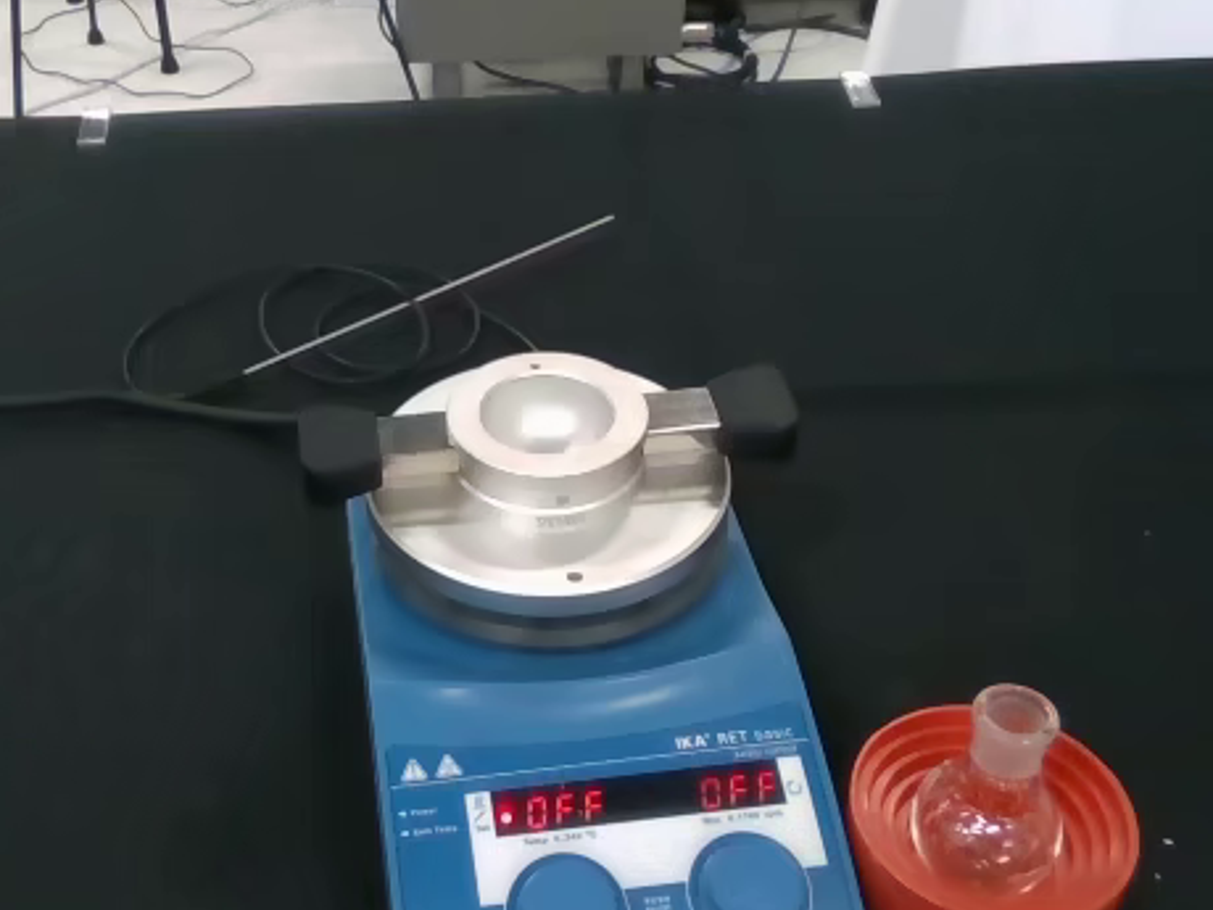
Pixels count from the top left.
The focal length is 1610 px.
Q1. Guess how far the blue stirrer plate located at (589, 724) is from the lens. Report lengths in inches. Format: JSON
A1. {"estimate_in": 22.6}

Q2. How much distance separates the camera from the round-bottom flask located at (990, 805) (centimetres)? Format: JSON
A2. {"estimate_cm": 54.1}

